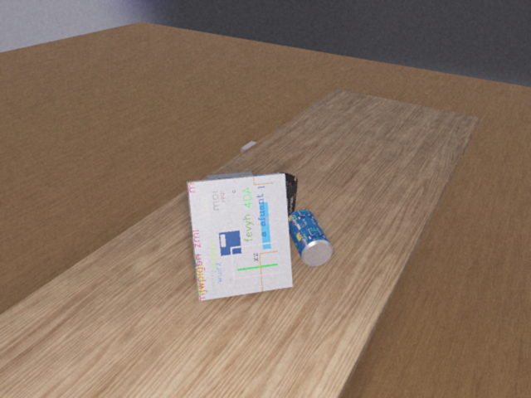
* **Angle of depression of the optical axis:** 31°
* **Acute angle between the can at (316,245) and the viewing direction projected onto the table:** 15°
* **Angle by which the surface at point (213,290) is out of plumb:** 25°
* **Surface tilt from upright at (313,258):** 0°
